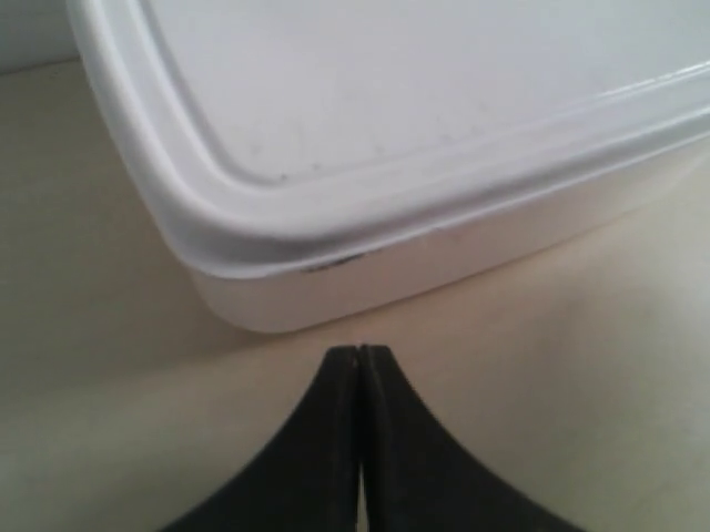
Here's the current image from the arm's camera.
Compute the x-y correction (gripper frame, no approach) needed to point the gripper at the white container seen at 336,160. Left: 5 mm and up: 49 mm
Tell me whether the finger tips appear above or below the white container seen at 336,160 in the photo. Below
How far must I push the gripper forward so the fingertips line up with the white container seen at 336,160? 7 mm
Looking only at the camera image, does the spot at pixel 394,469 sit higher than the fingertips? No
